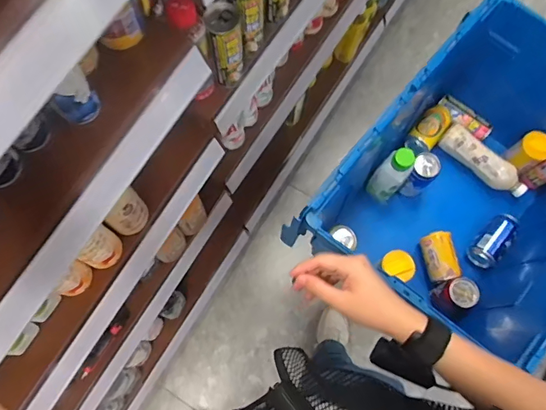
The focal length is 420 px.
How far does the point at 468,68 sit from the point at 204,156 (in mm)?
636

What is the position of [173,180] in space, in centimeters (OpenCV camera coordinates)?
(-17.8, -4.3, 74.3)

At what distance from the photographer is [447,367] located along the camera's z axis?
429mm

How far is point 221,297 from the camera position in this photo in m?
1.332

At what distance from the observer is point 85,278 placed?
0.657m

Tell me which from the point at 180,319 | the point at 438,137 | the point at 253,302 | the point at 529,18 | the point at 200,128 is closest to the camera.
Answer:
the point at 200,128

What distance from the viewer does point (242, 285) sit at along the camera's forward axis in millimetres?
1354

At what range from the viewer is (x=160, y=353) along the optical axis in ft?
3.836

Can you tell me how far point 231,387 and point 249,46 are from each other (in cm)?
98.8

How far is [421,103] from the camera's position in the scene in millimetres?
974

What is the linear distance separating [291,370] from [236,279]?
36.48 inches

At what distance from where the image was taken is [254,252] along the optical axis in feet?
4.541

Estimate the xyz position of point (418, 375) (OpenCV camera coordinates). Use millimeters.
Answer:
(162, 192, 469)

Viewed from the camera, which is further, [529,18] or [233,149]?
[233,149]

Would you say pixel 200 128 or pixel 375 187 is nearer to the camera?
pixel 200 128

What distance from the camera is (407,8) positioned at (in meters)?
1.674

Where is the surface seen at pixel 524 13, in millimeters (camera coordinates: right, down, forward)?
(455, -345, 833)

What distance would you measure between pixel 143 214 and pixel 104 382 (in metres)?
0.475

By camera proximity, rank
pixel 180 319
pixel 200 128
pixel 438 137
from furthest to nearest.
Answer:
pixel 180 319
pixel 438 137
pixel 200 128

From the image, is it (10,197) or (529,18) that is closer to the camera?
(10,197)

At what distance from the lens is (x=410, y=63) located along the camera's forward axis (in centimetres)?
154.2

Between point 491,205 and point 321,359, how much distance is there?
1.864ft

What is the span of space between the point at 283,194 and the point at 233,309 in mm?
426
